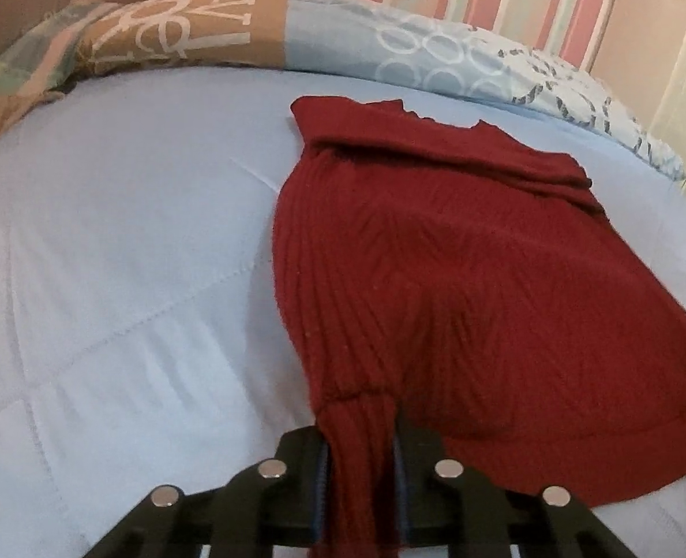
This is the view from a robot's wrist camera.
What's the distance between the spot at (535,450) and the spot at (590,114)? Give it in inches. -> 35.5
Which one is farther, camera-wise: the spot at (590,114) or the spot at (490,322)? -> spot at (590,114)
Is the spot at (480,366) located more distant from the camera compared to the spot at (177,300)? -> no
The spot at (246,545) — depth? Give it in inches. -> 2.0
Camera-to-spot at (257,369) range? Give it in inches. -> 7.3
Let me know whether the spot at (535,450) is farther from the camera than 10in. -> no
dist the spot at (490,322) to the spot at (257,369)? Give it in inches. -> 5.5
